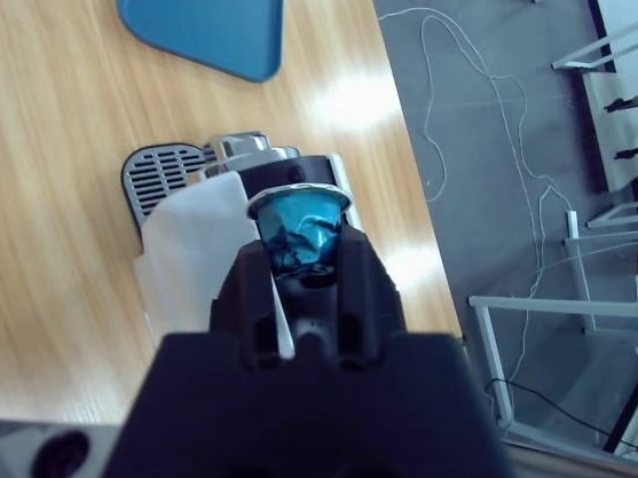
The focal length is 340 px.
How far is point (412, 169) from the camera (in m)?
0.53
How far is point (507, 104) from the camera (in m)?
2.26
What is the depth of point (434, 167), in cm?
179.0
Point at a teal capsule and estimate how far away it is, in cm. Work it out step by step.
Pixel: (300, 236)
Opposite edges: (299, 183), (302, 273)
Apparent span = √((302 − 299)² + (273 − 183)²) = 90 px
Physical span ≈ 2.9 cm
Depth = focal length × physical span / apparent span = 340 × 2.9 / 90 = 11.0 cm
